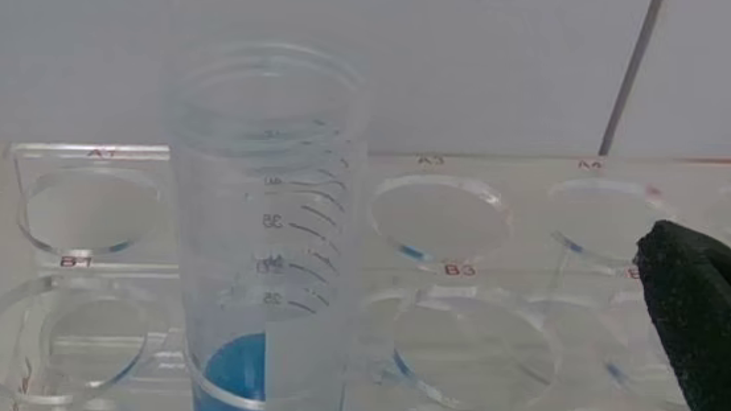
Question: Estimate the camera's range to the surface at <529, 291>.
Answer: 270 mm

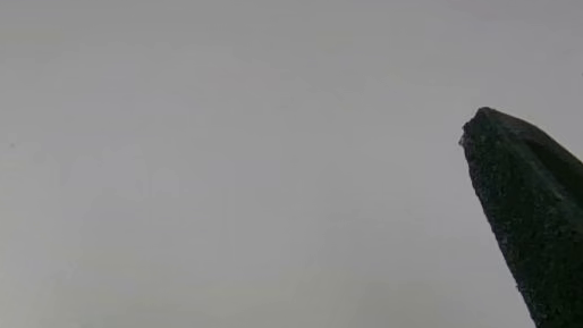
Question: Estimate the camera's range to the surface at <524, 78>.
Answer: 387 mm

